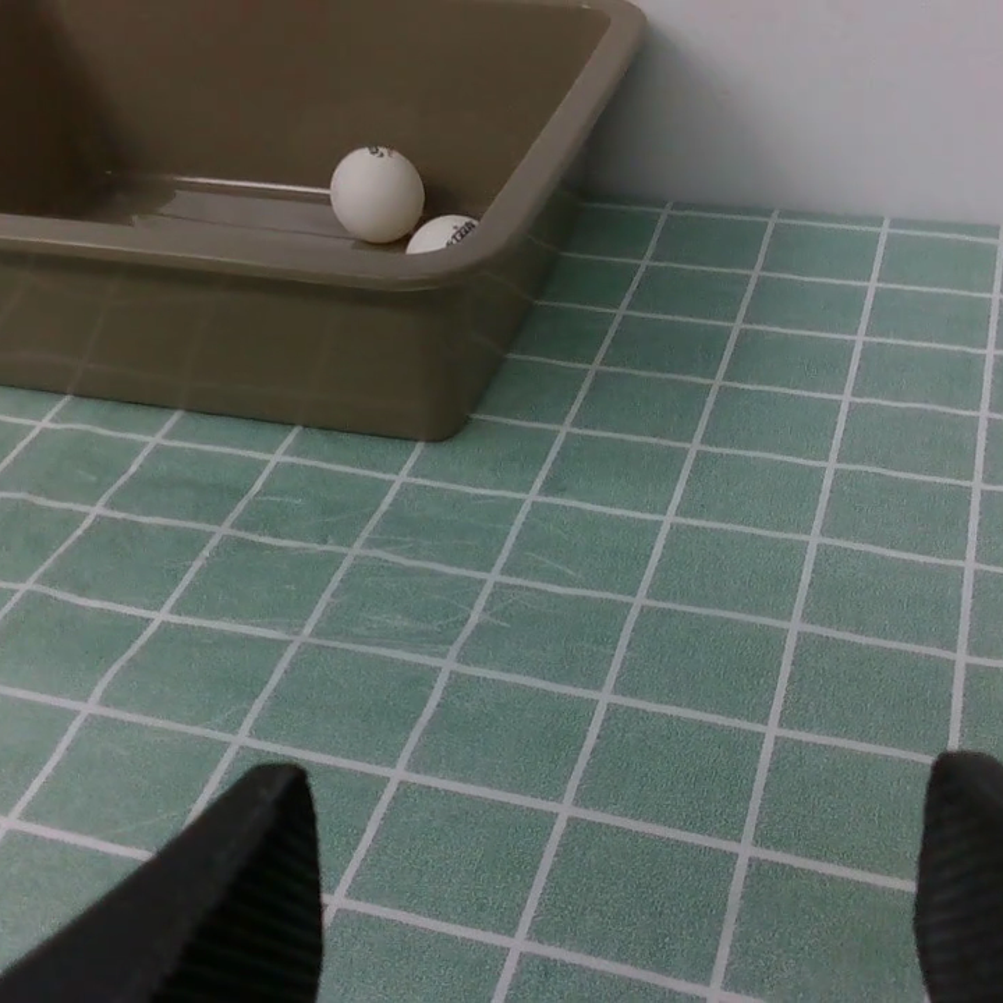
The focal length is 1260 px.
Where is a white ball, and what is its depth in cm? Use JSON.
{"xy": [375, 185], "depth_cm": 53.8}
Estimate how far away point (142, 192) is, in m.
0.608
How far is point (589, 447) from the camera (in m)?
0.450
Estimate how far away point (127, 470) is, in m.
0.454
